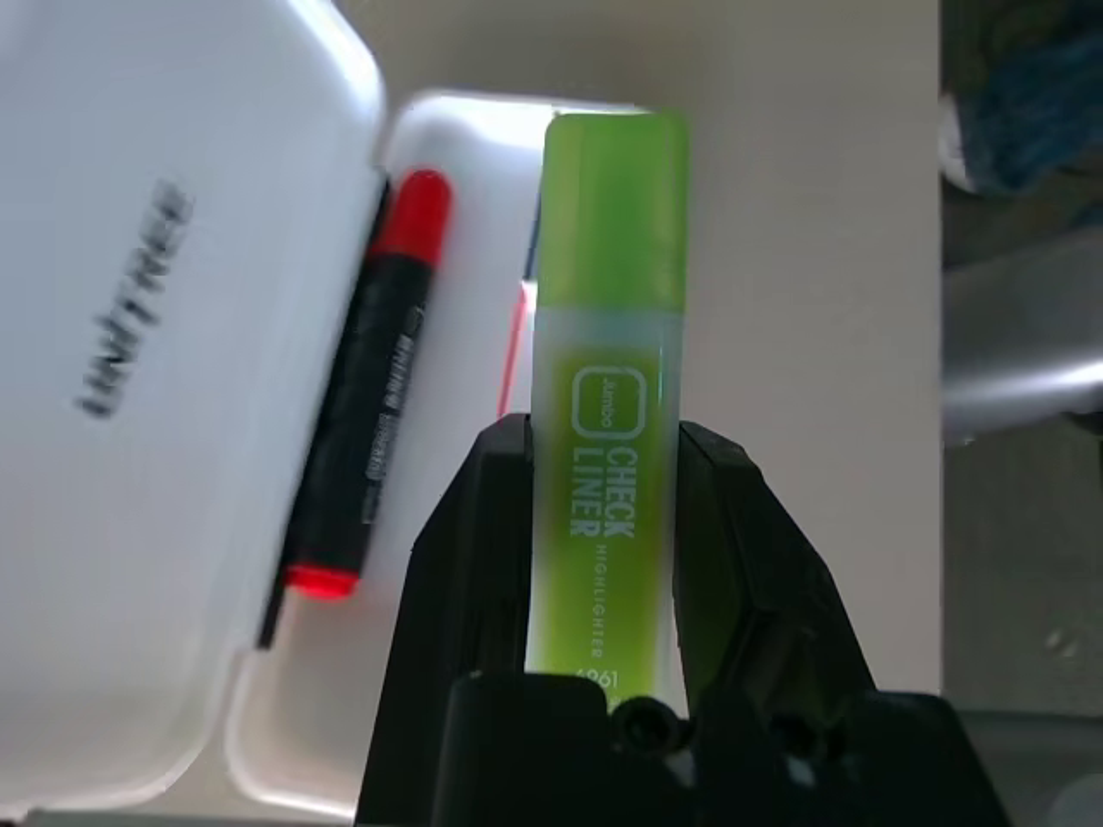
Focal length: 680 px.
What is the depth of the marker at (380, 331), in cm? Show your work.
Real size ~ 12.5 cm
Edges: (313, 597), (421, 170)
Apparent size = sqrt((421 - 313)**2 + (597 - 170)**2) = 440 px
Depth = focal length * real size / apparent size = 680 * 12.5 / 440 = 19.3 cm
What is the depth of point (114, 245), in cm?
14.1
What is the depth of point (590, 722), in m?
0.06
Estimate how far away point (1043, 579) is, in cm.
78.5
